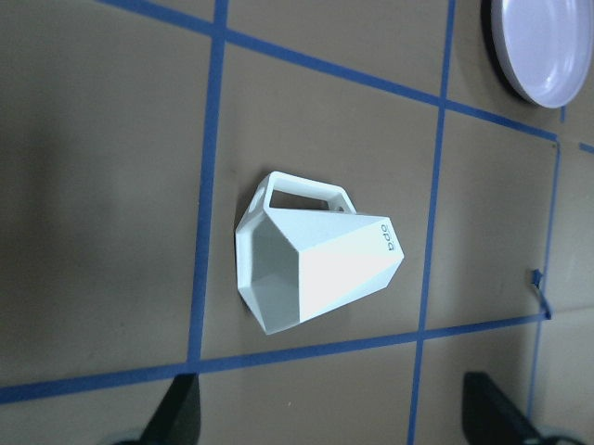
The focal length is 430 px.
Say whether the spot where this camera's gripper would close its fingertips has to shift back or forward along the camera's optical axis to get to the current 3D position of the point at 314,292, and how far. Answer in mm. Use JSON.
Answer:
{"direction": "forward", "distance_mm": 103}

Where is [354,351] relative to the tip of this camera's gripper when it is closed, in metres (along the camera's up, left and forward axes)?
(-0.060, -0.036, 0.229)

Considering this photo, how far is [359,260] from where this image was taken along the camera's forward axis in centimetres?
29.1

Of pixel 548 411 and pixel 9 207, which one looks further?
pixel 548 411

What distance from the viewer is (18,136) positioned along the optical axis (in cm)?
23.6

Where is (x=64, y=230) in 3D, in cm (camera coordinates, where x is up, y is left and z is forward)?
(-0.5, 13.9, 25.2)

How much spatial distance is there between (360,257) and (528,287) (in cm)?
36.6

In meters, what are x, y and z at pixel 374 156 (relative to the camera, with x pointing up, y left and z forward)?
(0.059, -0.066, 0.385)

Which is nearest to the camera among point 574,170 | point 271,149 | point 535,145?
point 271,149

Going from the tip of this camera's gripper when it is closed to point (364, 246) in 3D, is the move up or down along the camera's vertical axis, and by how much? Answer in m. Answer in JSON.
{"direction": "up", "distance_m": 0.042}

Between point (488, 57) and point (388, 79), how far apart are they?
15.5 centimetres

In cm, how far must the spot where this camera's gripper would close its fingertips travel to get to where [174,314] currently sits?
16.5

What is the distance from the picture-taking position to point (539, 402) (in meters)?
0.593

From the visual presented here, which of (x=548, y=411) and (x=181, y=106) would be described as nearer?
(x=181, y=106)

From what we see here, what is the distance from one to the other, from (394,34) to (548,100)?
0.240 metres

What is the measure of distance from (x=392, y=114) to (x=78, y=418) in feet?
1.105

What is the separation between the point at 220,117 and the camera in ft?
0.986

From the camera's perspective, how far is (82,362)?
0.861ft

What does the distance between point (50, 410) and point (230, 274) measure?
13.6 cm

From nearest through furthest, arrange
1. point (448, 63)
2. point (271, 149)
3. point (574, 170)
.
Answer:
1. point (271, 149)
2. point (448, 63)
3. point (574, 170)

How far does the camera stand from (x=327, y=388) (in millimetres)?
375

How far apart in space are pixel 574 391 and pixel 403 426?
38.6 centimetres

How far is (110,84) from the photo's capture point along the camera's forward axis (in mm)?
260

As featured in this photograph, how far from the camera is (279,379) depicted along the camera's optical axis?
34.6 centimetres

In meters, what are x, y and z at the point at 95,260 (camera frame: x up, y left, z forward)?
(-0.024, 0.126, 0.263)

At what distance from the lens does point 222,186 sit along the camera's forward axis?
1.002 feet
